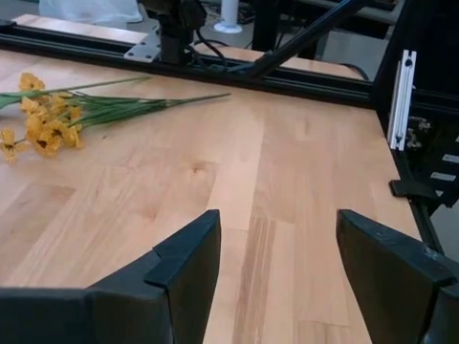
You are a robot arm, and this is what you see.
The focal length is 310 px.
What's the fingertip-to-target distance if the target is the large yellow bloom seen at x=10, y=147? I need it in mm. Distance is 378 millimeters.
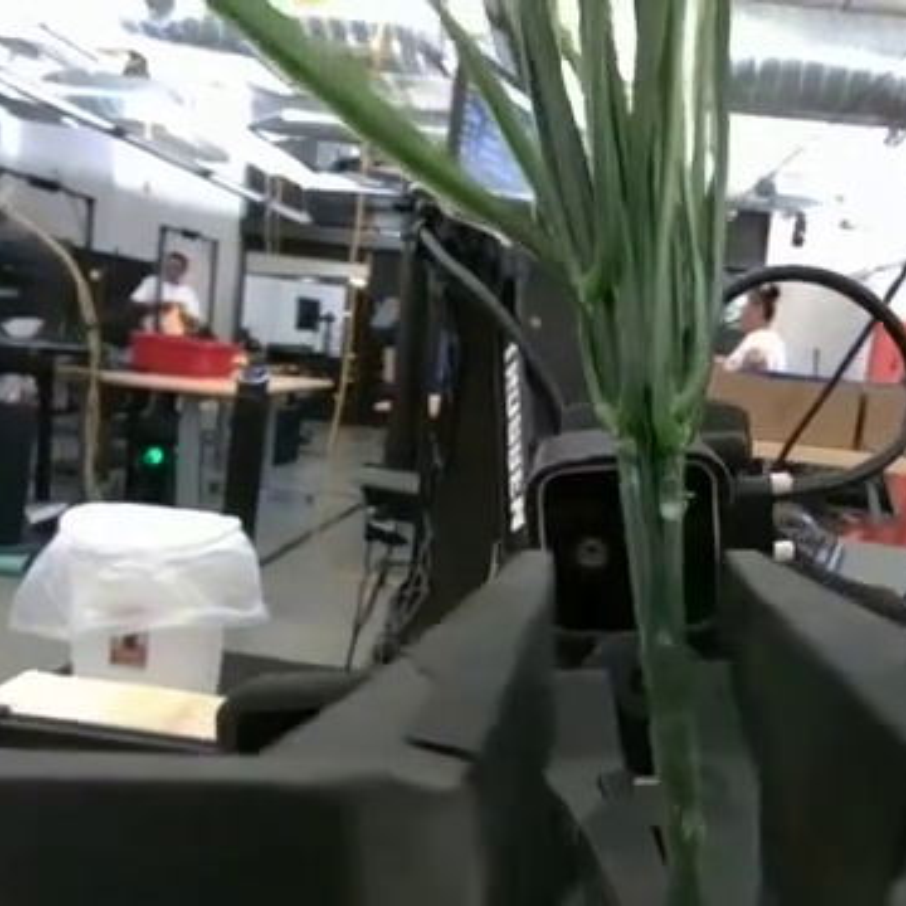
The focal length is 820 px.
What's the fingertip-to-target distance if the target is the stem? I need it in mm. Distance is 19 millimeters.
